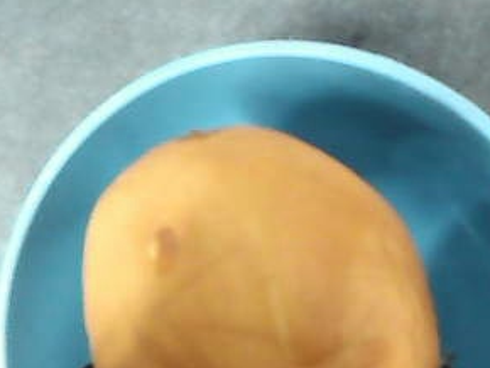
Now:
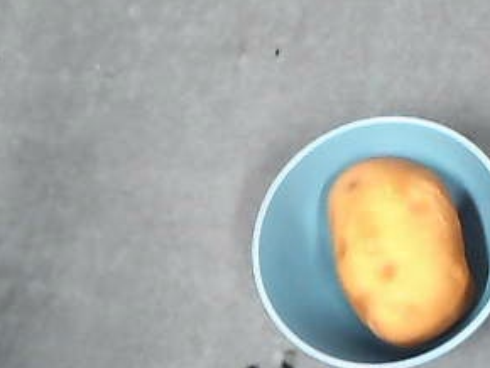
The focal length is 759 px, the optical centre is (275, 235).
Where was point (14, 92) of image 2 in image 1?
out of view
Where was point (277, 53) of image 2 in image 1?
out of view
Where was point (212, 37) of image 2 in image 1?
out of view
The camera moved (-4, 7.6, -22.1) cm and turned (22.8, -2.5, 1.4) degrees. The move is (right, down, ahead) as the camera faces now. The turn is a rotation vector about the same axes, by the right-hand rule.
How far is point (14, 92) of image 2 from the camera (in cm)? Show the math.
Same point in image 1: out of view, so can't triangulate
Depth by eye ≈ 53.0 cm
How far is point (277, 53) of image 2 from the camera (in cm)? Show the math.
Same point in image 1: out of view, so can't triangulate
Depth by eye ≈ 46.2 cm
